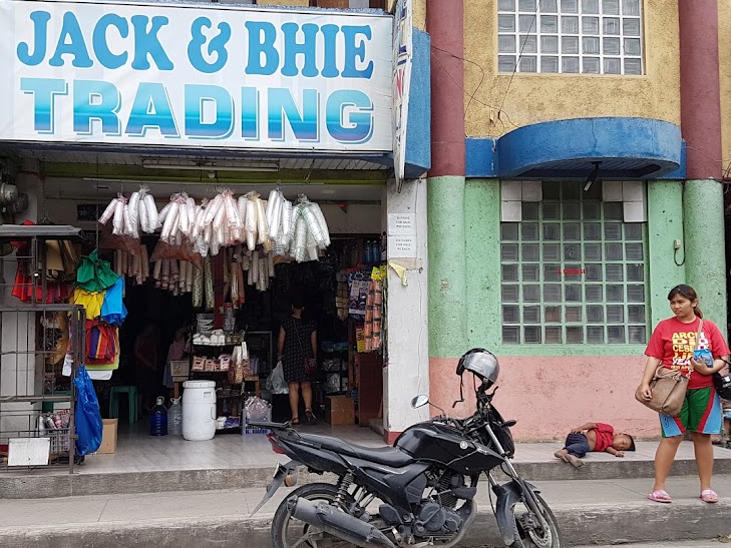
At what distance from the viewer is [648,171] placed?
30.6 ft

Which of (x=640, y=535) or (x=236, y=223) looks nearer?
(x=640, y=535)

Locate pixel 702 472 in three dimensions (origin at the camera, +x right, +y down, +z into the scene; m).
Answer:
(3.02, 1.78, 7.30)

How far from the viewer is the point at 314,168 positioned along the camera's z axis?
30.2 feet

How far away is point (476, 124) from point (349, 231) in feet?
7.19

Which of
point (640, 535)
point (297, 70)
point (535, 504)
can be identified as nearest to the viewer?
point (535, 504)

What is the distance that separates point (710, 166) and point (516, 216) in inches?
93.0

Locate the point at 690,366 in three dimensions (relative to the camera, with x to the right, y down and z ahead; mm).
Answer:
(2834, 807, 7114)

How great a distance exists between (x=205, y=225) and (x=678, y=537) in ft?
17.9

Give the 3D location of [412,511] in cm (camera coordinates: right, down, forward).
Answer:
(33, 166, 558)

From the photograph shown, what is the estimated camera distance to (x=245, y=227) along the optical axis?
8573 mm

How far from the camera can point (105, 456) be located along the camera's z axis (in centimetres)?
849

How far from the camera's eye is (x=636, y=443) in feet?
30.8

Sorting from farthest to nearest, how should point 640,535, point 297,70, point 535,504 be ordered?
point 297,70 > point 640,535 > point 535,504

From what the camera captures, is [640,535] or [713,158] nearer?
[640,535]

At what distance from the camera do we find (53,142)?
7.81 meters

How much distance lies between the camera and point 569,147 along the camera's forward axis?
28.0ft

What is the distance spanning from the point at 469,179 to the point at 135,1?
416cm

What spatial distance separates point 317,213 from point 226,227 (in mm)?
1046

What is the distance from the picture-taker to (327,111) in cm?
843

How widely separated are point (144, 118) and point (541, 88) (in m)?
4.62

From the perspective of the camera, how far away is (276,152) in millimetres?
8378

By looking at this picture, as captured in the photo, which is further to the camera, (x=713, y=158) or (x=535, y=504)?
(x=713, y=158)
